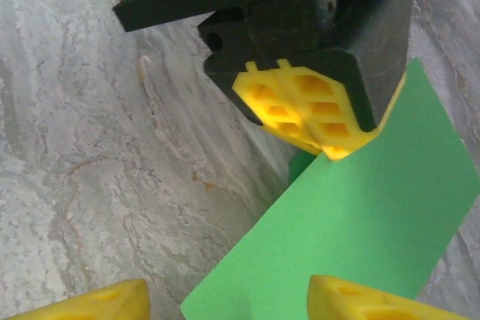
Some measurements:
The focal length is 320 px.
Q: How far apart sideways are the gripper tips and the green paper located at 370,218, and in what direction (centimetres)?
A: Roughly 6.5 centimetres right for the green paper located at 370,218.
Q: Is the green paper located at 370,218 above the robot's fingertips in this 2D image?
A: Yep.
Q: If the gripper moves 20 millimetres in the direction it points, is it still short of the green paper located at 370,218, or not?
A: Yep
